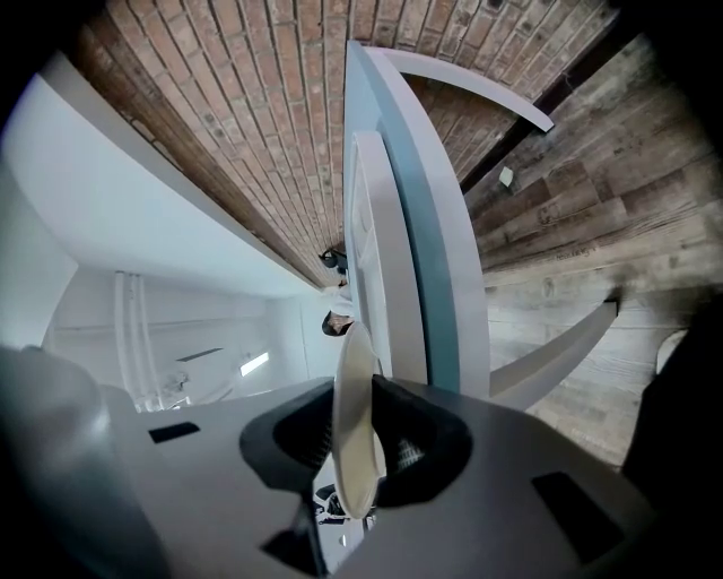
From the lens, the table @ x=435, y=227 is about 12.9 centimetres away.
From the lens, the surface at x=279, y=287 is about 297.5 centimetres away.
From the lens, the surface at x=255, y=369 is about 330.6 centimetres away.
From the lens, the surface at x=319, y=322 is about 453.6 centimetres away.
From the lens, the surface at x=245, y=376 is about 284.8 centimetres away.
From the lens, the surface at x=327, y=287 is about 447.2 centimetres away.
